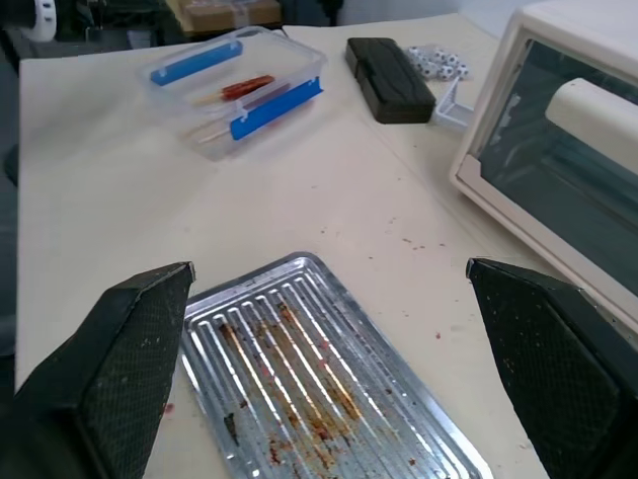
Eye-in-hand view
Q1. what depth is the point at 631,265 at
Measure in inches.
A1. 12.5

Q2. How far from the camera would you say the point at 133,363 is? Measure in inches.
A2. 2.7

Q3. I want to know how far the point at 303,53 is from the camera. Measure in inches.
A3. 21.8

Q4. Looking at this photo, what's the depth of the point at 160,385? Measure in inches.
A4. 3.2

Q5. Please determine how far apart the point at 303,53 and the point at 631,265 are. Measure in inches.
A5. 18.0

